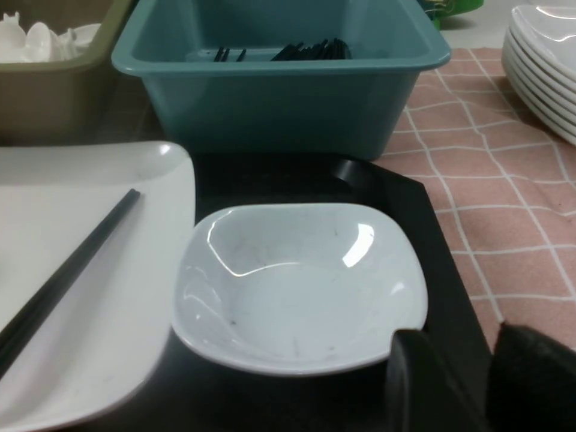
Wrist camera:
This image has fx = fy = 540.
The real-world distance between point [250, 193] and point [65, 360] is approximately 17.0 cm.
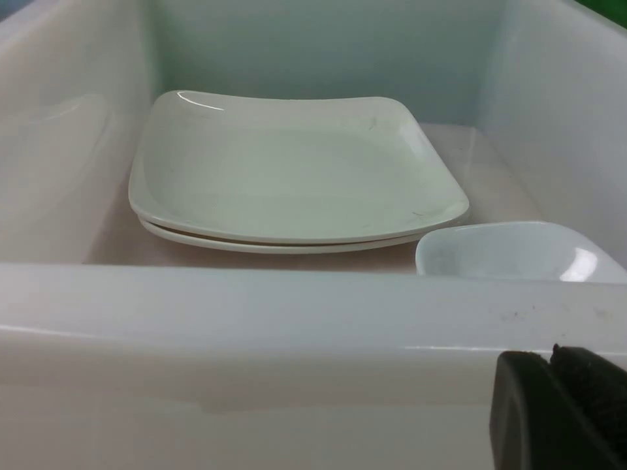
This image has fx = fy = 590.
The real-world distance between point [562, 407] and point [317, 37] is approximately 52.5 cm.
